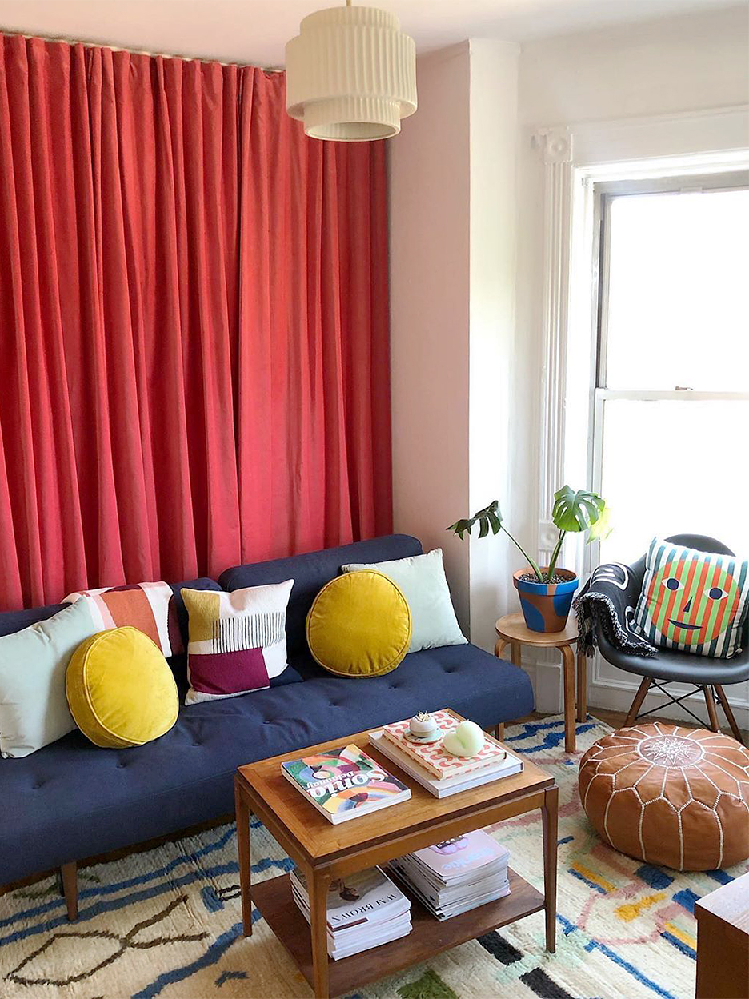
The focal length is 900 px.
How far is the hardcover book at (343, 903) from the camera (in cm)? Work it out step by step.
Opposite edges: (295, 901), (408, 898)
True span ~ 26.4 cm
Apparent span = sqrt((408 - 295)**2 + (901 - 898)**2) = 113 px
Depth = focal length * true span / apparent span = 900 * 26.4 / 113 = 210.3 cm
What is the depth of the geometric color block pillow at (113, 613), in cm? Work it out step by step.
Opposite edges: (65, 597), (182, 650)
True span ~ 41.2 cm
Apparent span = sqrt((182 - 65)**2 + (650 - 597)**2) = 128 px
Depth = focal length * true span / apparent span = 900 * 41.2 / 128 = 289.7 cm
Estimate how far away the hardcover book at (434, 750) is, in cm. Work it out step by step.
Opposite edges: (382, 728), (505, 755)
True span ~ 30.7 cm
Apparent span = sqrt((505 - 382)**2 + (755 - 728)**2) = 126 px
Depth = focal length * true span / apparent span = 900 * 30.7 / 126 = 219.3 cm
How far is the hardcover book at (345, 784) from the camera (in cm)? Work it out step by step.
Opposite edges: (281, 764), (410, 797)
True span ~ 31.7 cm
Apparent span = sqrt((410 - 281)**2 + (797 - 764)**2) = 133 px
Depth = focal length * true span / apparent span = 900 * 31.7 / 133 = 214.5 cm
